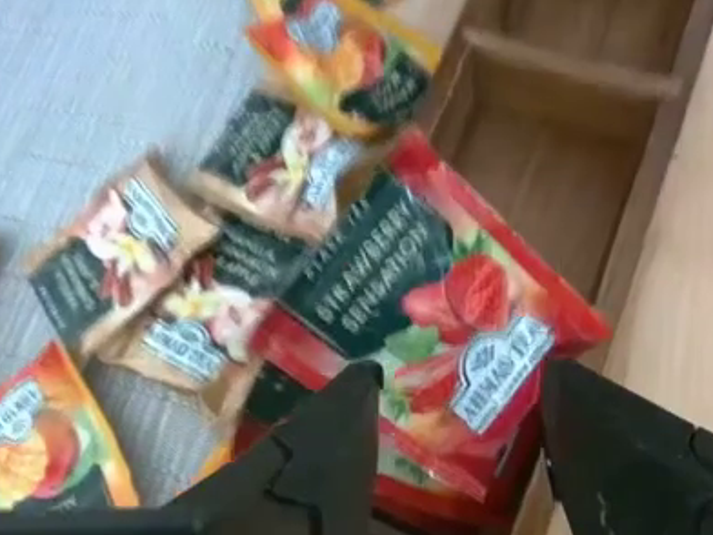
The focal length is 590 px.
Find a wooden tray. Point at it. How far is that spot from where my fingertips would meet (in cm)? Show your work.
Where the fingertips would meet: pixel (454, 375), depth ≈ 11.0 cm
Wooden tray: pixel (553, 35), depth ≈ 23.9 cm
Ahead = object depth - fingertip depth = 23.9 - 11.0 = 12.9 cm
Right of the fingertips ≈ 5.3 cm
Down from the fingertips ≈ -11.5 cm
Straight-line distance = √(ahead² + right² + down²) = √(12.9² + 5.3² + (-11.5)²) = 18.1 cm
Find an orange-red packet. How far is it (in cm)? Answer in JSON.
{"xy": [28, 435], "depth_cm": 21.5}
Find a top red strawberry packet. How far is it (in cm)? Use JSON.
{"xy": [424, 293], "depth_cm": 13.9}
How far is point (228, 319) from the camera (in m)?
0.221
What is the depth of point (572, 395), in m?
0.088
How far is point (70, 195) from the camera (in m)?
0.254
